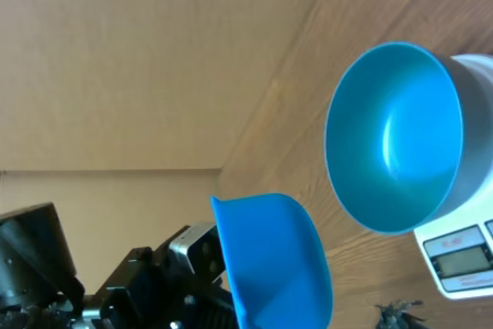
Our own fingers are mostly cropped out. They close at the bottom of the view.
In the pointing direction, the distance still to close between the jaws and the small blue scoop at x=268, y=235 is 7 centimeters.
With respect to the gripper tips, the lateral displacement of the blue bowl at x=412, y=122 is 19 centimeters to the right.
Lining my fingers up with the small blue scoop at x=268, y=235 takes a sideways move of 2 centimeters to the right.
